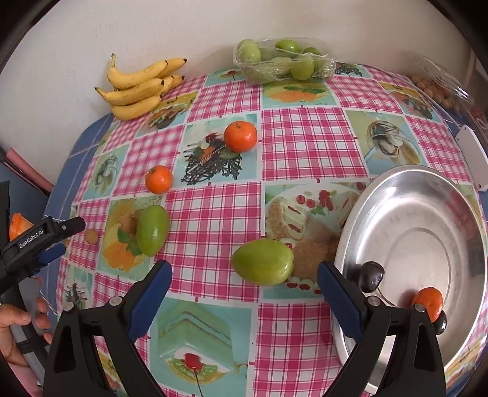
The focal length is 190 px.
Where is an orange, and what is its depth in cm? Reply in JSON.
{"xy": [239, 134], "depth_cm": 20.1}
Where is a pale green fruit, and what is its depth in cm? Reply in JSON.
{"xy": [304, 68], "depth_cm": 23.8}
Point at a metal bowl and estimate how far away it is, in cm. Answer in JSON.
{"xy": [387, 228], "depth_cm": 14.9}
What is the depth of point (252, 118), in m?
0.248
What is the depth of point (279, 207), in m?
0.187
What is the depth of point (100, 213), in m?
0.254
